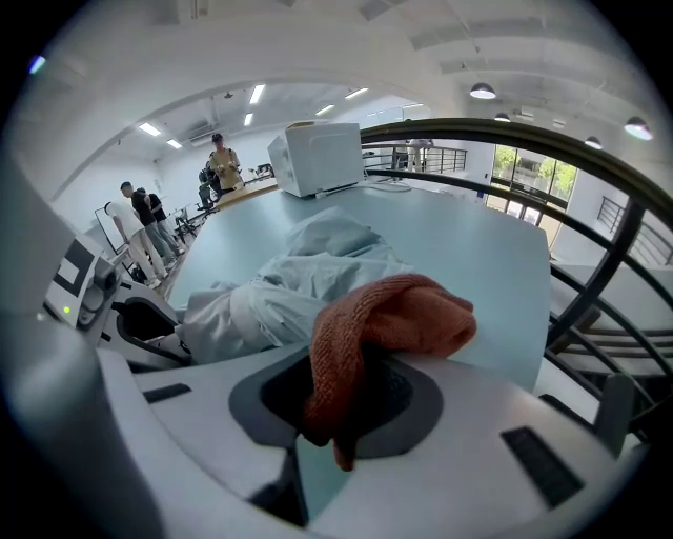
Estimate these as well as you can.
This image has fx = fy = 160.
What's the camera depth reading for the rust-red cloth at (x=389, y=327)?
~8.0 cm.
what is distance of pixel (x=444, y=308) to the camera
~8.1 cm.
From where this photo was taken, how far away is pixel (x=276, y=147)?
~56.3 cm.
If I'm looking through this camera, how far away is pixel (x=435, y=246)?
~23.9 cm.
